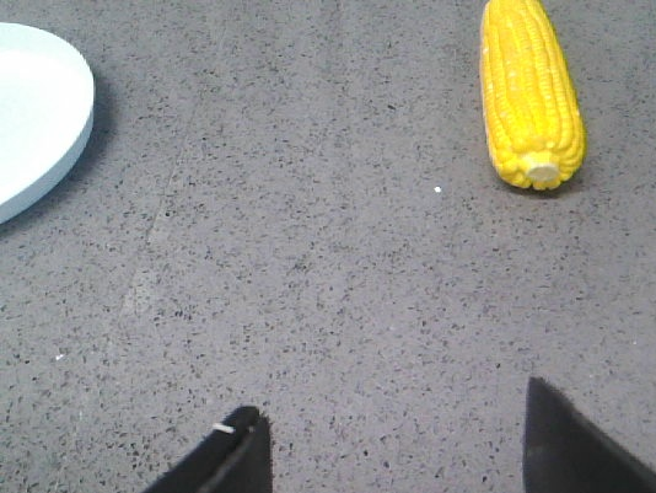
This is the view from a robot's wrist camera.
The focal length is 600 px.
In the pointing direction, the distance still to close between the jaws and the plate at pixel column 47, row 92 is 11.8 inches.
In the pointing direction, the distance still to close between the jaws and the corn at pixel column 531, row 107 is 9.4 inches.
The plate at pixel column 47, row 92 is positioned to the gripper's left.
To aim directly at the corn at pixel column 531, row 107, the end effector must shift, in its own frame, up.
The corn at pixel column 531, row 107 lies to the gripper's right.
